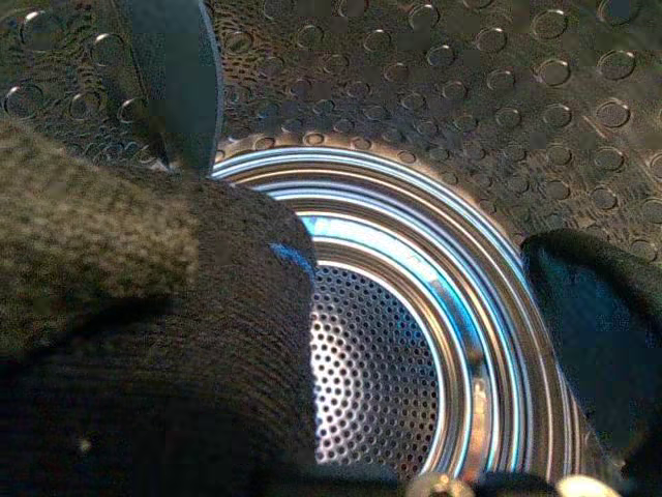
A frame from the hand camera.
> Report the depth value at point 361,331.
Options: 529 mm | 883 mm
529 mm
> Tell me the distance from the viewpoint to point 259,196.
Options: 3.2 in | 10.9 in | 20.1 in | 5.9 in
3.2 in
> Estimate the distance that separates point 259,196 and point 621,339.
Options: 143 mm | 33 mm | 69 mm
69 mm
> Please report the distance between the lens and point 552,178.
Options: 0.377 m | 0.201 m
0.377 m
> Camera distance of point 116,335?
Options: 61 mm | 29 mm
61 mm
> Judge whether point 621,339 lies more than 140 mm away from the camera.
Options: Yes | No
No
